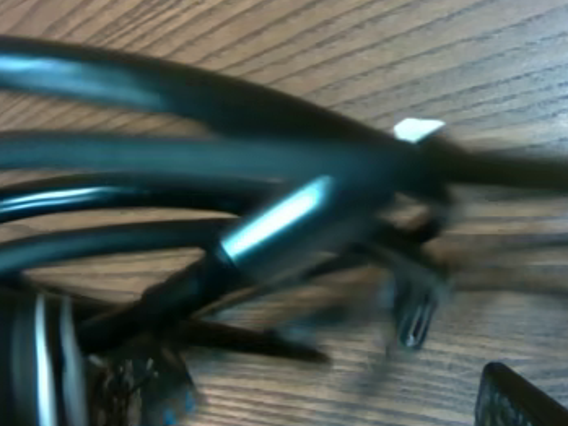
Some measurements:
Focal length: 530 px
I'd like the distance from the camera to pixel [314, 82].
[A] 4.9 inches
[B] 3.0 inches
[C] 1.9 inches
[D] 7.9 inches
[D]
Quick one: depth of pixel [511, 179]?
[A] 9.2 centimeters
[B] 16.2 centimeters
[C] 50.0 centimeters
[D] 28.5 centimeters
[B]
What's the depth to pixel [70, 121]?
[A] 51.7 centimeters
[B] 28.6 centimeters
[B]
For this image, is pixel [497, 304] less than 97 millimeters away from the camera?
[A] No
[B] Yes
[A]
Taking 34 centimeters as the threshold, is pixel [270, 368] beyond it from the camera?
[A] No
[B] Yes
[A]
